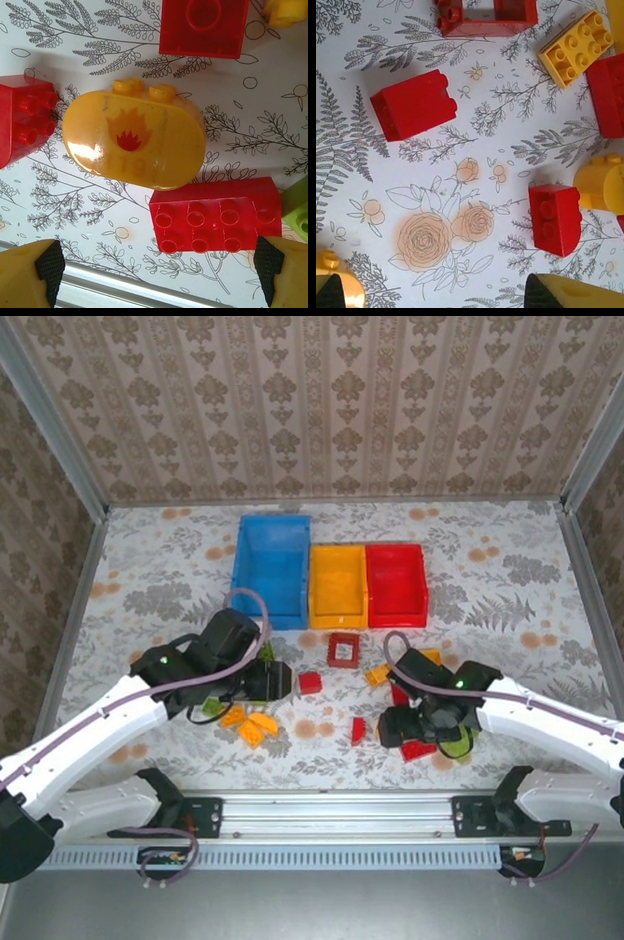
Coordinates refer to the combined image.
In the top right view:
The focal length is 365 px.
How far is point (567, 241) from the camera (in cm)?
25.5
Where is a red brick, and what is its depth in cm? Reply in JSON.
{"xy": [415, 104], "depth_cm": 21.2}
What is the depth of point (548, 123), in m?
0.29
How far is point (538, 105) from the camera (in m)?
0.28
